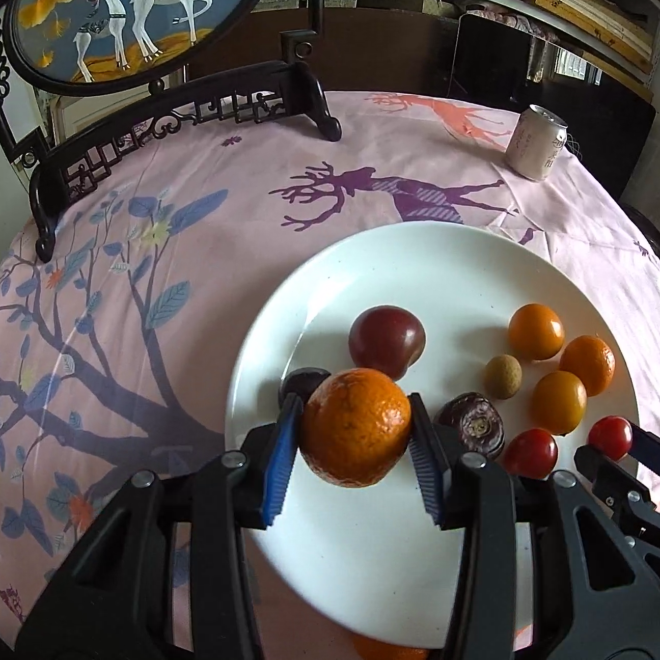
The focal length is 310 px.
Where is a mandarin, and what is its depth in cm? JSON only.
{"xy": [356, 421], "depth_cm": 9.5}
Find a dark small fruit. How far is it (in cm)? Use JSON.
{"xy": [472, 415], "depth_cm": 14.6}
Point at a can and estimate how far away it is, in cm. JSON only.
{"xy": [540, 134], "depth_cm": 26.8}
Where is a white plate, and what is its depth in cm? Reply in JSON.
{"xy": [364, 555], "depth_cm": 12.3}
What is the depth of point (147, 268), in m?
0.21
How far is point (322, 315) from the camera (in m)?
0.18
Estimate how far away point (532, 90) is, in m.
1.54
